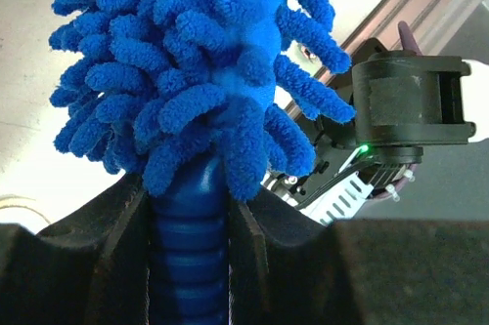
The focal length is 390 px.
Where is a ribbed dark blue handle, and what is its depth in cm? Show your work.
Location: (189, 291)
Edges: (151, 251), (226, 251)
Size in pixels = 226 - 151 = 75 px
Physical size ≈ 2.0 cm
Distance = focal length * physical size / size in pixels = 390 * 2.0 / 75 = 10.4 cm
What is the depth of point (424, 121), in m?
0.278
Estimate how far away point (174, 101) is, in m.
0.094
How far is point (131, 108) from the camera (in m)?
0.104
